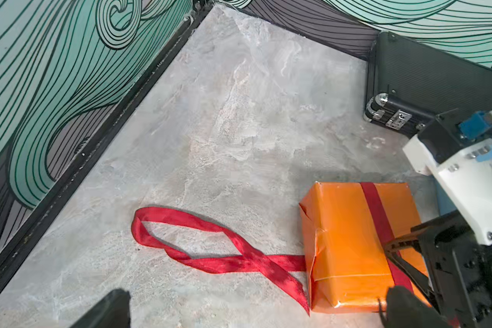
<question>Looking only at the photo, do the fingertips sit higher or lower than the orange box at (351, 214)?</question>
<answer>In the photo, the fingertips appear lower than the orange box at (351, 214).</answer>
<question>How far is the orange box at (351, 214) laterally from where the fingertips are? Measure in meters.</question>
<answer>Roughly 0.112 meters to the right.</answer>
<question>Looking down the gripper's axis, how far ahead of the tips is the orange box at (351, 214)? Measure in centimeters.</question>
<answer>18.2 centimeters ahead.</answer>
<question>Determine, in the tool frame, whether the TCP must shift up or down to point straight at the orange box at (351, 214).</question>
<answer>Shift down.</answer>
